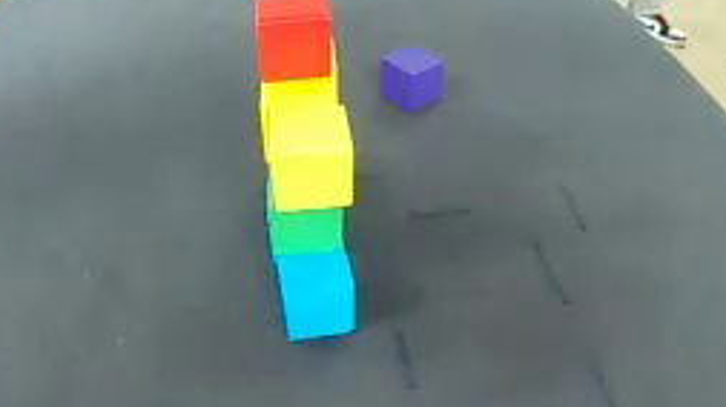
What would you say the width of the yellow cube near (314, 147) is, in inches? 1.2
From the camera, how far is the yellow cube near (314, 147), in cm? 21.8
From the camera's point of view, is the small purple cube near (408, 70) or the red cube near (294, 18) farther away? small purple cube
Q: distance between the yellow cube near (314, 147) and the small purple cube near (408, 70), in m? 0.182
